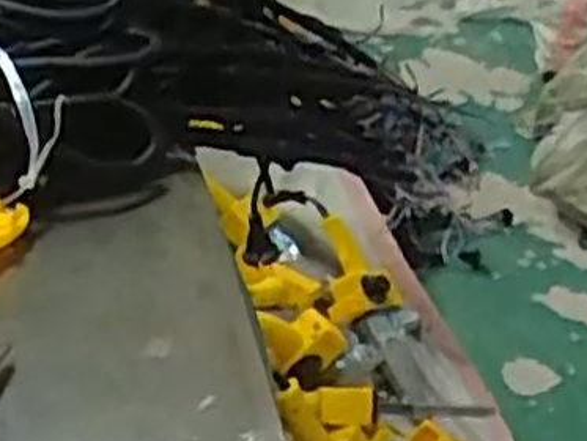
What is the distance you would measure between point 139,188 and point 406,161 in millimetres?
210

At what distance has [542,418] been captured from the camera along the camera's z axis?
161.8 cm

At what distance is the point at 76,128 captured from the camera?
529mm

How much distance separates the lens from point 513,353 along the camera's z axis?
1724 mm

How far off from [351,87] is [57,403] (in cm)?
33.5

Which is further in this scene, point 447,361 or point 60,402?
point 447,361

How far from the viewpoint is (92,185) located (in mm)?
540

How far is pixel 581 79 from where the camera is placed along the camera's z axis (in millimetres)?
2138

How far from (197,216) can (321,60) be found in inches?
7.27

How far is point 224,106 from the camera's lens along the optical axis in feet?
2.05

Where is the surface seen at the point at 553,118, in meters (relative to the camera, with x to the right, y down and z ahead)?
(0.518, -0.204, 2.272)

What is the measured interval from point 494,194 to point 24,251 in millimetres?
1758

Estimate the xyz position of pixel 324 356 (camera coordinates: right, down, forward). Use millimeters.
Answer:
(37, 163, 1322)

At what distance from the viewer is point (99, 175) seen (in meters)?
0.54

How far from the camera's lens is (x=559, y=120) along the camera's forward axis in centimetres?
220.5

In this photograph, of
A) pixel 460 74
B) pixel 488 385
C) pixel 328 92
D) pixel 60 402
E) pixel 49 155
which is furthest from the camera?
pixel 460 74

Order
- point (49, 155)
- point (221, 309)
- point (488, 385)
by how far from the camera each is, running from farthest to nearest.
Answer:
point (488, 385)
point (49, 155)
point (221, 309)

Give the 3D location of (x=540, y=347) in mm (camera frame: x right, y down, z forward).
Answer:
(381, 197, 1748)

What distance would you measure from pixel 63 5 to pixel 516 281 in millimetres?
1431

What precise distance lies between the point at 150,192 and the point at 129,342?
126 mm

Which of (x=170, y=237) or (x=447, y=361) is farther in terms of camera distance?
(x=447, y=361)

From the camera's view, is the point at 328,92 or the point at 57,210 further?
the point at 328,92

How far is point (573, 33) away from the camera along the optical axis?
273.9 cm
